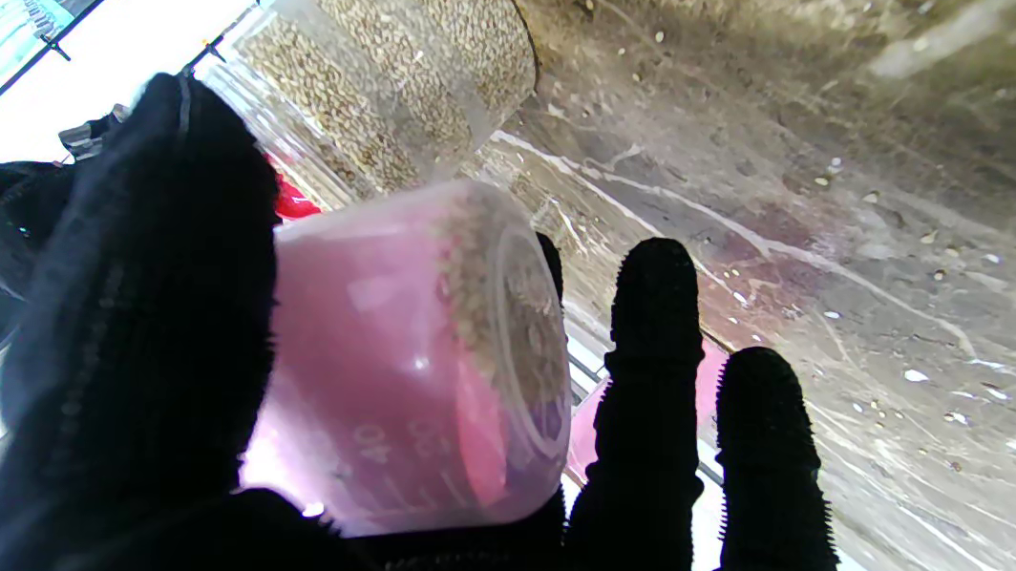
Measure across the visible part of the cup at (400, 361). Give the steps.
Real span ~ 5.8 cm
Edges: (386, 199), (415, 531)
Span in pixels = sqrt((415 - 386)**2 + (531 - 199)**2) = 333 px
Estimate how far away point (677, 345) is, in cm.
11.8
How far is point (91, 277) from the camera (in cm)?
5.5
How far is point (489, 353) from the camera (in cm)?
8.1
